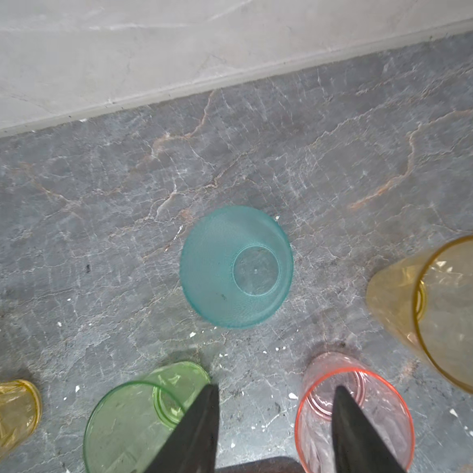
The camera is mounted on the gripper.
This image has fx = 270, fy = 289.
what sideways move puts the gripper in line with the short green tumbler @ (x=220, y=248)?
(A) left by 3.6 cm
(B) right by 3.6 cm
(A) left by 3.6 cm

How much approach distance remains between the fingertips and the short green tumbler @ (x=220, y=248)?
(A) 7.4 cm
(B) 11.0 cm
(B) 11.0 cm

